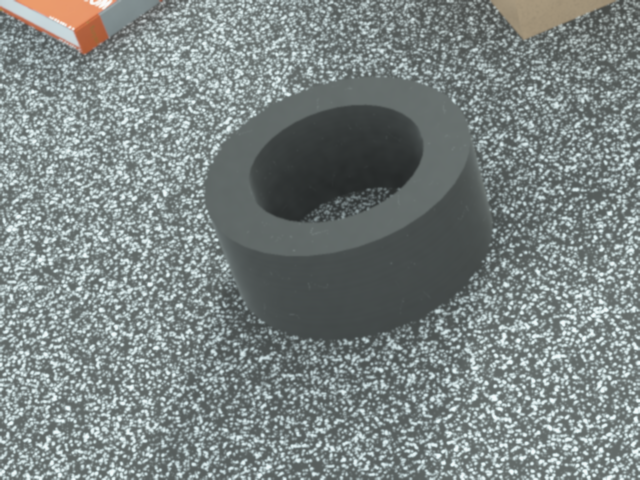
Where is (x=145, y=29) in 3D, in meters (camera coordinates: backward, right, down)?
(-0.949, -0.094, -0.113)

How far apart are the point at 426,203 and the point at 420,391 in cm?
7.5

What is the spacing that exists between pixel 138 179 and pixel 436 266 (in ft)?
0.633

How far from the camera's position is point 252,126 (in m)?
0.773

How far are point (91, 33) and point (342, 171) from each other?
218 millimetres

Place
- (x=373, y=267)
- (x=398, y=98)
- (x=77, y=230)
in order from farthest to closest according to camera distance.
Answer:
1. (x=77, y=230)
2. (x=398, y=98)
3. (x=373, y=267)

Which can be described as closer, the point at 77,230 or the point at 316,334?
the point at 316,334

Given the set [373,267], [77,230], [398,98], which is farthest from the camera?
[77,230]

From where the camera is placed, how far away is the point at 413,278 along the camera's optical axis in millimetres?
713

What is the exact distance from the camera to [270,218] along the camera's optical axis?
2.368ft

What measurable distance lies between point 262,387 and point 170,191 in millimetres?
150

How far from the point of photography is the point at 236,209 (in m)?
0.732

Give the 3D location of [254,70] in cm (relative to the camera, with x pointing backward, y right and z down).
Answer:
(-89.2, -3.3, -8.6)

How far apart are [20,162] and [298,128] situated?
0.599ft

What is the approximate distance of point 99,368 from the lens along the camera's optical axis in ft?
2.473

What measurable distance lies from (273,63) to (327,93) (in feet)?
0.398

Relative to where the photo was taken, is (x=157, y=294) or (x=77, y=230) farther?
(x=77, y=230)

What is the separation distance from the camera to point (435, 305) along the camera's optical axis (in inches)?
28.59

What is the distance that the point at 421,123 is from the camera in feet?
2.438

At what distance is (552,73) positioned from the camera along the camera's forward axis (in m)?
0.826

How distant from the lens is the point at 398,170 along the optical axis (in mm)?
784

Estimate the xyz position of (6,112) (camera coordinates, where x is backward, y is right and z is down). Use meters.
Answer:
(-0.923, -0.164, -0.067)

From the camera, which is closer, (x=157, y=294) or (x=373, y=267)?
(x=373, y=267)
